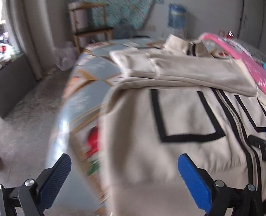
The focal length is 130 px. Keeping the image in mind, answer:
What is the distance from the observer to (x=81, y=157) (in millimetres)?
161

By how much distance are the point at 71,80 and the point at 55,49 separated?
1.206 metres

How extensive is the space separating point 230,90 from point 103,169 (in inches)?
13.83

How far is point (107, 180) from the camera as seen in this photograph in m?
0.128

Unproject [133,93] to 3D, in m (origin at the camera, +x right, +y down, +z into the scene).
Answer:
(0.000, -0.028, 0.246)

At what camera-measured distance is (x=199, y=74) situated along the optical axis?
28.4cm

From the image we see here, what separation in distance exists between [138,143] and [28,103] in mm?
1239

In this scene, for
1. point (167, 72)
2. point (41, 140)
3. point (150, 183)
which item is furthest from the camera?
point (41, 140)

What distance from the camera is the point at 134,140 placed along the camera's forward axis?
0.173 m

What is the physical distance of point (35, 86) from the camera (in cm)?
112.8

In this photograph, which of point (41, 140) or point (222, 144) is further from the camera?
point (41, 140)

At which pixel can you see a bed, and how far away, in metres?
[89,65], 0.362 metres

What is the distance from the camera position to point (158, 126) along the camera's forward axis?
0.638ft

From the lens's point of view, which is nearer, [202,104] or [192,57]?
[202,104]

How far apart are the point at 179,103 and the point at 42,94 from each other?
48.41 inches

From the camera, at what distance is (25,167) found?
537 millimetres

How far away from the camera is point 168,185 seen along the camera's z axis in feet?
0.414

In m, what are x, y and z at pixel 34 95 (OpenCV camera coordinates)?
(-0.956, -0.145, 1.018)
